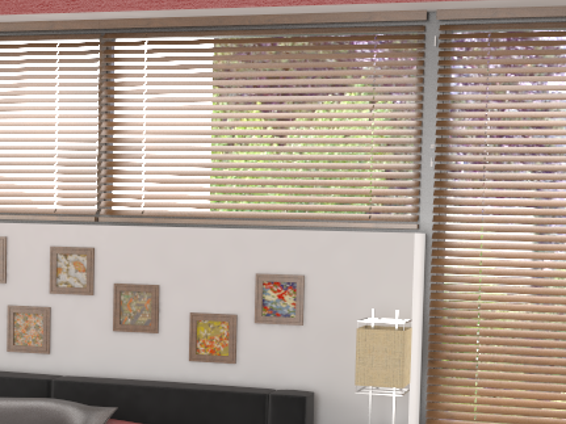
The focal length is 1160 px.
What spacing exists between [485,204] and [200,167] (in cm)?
122

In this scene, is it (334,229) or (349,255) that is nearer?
(349,255)

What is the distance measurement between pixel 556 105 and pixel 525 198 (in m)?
0.39

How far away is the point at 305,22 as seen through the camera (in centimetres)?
492

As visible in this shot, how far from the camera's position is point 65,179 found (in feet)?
17.1

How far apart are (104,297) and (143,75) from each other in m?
1.00

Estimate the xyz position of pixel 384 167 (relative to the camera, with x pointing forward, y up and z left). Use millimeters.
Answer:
(4834, 181, -415)

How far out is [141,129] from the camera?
204 inches

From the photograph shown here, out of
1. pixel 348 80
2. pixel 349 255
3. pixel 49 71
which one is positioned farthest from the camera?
pixel 49 71

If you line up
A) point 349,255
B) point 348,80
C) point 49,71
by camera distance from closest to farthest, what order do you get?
point 349,255 < point 348,80 < point 49,71

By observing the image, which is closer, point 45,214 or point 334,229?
point 334,229

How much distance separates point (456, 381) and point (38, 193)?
6.67 feet

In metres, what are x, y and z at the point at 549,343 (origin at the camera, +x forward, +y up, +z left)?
(4.65, -0.53, -1.06)

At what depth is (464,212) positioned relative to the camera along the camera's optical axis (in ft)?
15.6

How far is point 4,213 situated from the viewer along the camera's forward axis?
17.4ft

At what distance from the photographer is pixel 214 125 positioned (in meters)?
5.02

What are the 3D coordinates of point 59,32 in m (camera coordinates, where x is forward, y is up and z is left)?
(5.26, 0.80, 1.00)

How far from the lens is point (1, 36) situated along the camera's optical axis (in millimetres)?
5351

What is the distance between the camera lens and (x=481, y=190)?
4.75 m

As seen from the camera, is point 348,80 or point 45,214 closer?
point 348,80

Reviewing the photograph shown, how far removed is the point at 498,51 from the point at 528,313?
3.46ft

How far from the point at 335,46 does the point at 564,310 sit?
1429 mm

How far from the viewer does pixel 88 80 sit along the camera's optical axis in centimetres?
526
